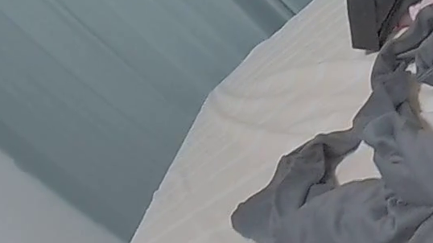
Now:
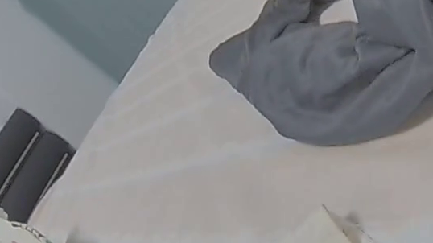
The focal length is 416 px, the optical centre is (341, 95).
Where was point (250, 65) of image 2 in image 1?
[283, 229]
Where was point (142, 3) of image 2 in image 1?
[135, 156]
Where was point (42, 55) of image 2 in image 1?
[38, 213]
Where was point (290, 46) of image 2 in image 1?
[320, 209]
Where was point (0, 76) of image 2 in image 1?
out of view
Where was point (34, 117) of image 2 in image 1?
out of view
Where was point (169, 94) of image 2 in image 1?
out of view
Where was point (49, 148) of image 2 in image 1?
out of view
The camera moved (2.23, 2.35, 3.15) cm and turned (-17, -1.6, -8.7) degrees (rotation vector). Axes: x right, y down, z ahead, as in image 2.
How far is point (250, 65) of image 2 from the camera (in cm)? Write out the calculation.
Same point in image 1: (283, 229)
Lens distortion: too large to triangulate
Estimated depth ≈ 31.0 cm
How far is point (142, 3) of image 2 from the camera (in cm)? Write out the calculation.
Same point in image 1: (135, 156)
Lens distortion: too large to triangulate
Estimated depth ≈ 181.6 cm
